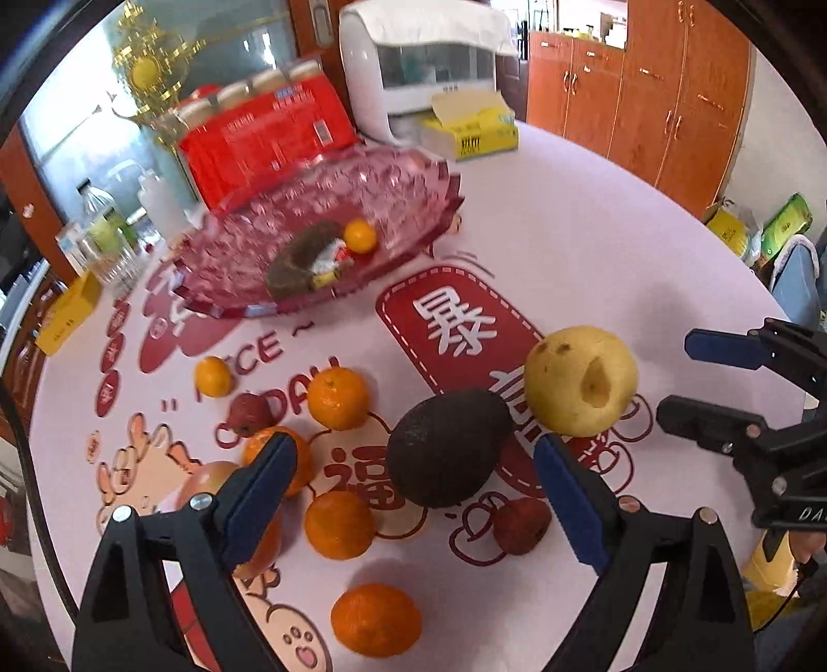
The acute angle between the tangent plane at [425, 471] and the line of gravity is 62 deg.
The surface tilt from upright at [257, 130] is 18 deg.
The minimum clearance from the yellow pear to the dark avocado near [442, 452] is 1.2 cm.
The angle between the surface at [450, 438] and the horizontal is 23 deg.
